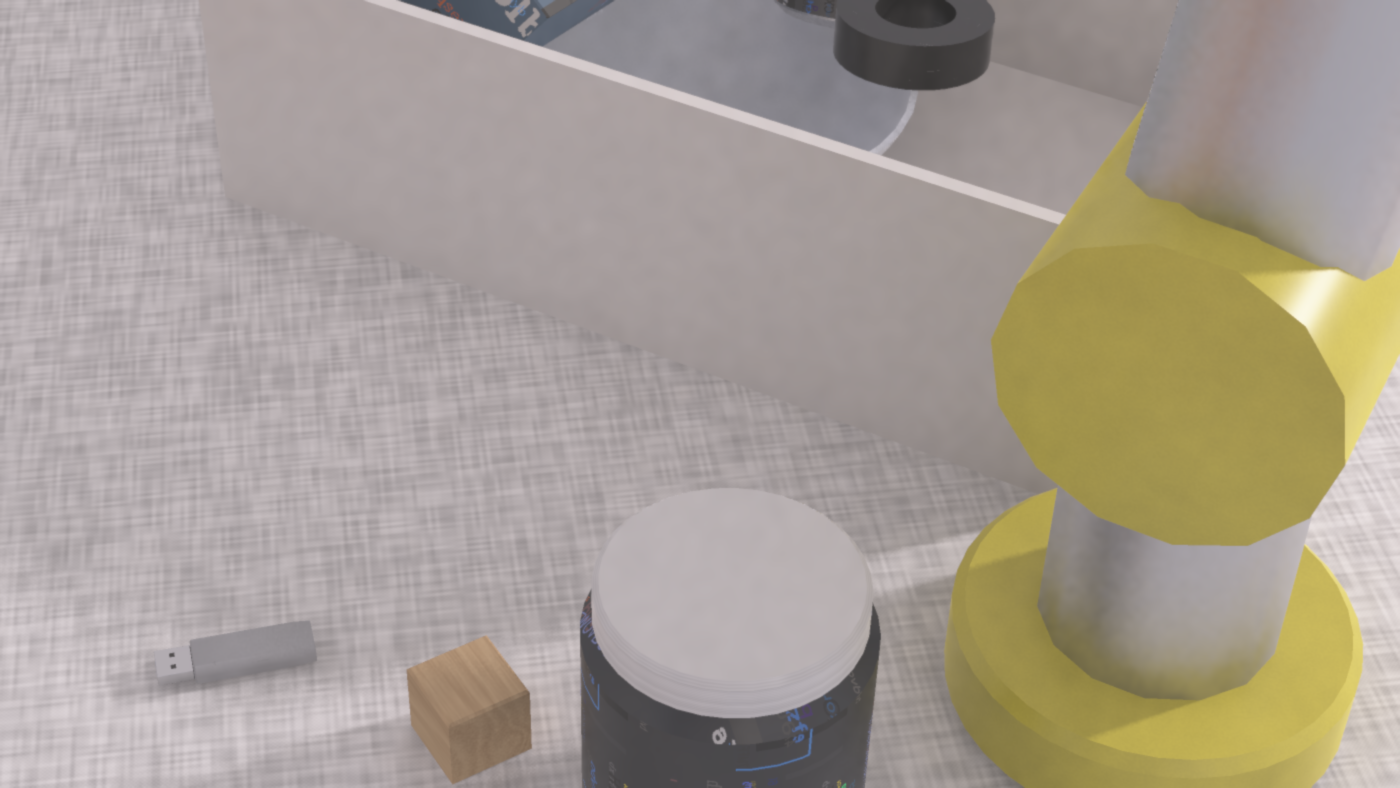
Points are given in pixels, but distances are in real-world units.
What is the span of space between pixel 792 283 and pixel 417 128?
16.2cm

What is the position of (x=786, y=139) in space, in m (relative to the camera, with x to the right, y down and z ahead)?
(0.030, -0.089, 0.816)

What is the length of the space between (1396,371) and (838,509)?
237 mm

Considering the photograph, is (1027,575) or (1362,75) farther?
(1027,575)

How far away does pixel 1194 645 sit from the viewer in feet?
2.36

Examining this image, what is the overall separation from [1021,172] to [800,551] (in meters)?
0.38

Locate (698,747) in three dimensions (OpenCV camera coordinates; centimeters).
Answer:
(0.0, 9.7, 64.6)

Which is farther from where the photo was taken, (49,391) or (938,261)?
(49,391)

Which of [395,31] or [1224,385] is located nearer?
[1224,385]

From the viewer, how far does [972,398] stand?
2.771ft

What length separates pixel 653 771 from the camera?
2.165ft

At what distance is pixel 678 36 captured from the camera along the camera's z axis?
3.398 feet

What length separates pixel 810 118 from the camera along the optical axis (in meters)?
1.02

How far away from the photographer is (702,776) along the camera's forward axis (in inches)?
25.74

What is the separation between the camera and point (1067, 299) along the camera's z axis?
0.64 meters

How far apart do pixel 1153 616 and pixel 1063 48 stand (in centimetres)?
40.0

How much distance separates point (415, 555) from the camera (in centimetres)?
82.5
